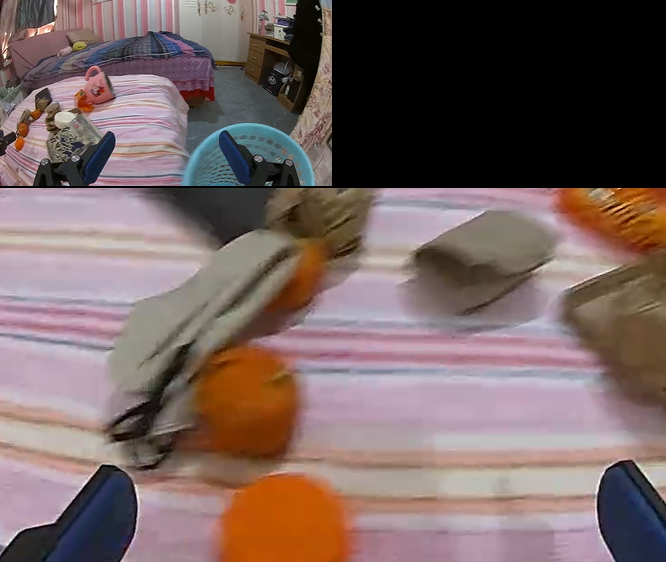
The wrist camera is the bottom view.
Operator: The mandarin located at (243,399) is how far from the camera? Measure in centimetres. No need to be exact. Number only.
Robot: 18
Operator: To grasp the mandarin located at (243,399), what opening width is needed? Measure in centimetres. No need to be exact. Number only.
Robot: 4
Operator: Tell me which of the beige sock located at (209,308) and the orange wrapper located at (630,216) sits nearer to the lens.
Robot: beige sock
